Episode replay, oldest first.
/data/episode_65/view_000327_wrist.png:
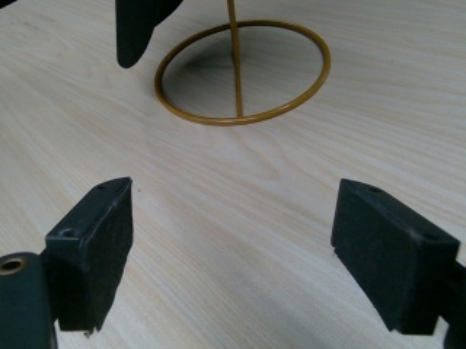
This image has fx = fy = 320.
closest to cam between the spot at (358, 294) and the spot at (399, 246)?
the spot at (399, 246)
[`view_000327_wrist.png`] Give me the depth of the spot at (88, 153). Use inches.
approx. 10 in
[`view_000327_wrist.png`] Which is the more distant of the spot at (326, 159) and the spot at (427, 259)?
the spot at (326, 159)
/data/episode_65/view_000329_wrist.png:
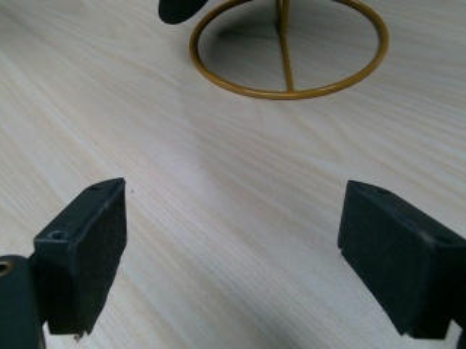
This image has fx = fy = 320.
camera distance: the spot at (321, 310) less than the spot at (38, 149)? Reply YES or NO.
YES
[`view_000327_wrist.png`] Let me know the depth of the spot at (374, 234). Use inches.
approx. 3 in
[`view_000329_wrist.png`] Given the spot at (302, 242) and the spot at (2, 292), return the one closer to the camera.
the spot at (2, 292)
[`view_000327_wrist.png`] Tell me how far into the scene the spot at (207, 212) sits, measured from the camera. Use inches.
approx. 8 in
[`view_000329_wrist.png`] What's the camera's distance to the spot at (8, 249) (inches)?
approx. 7 in
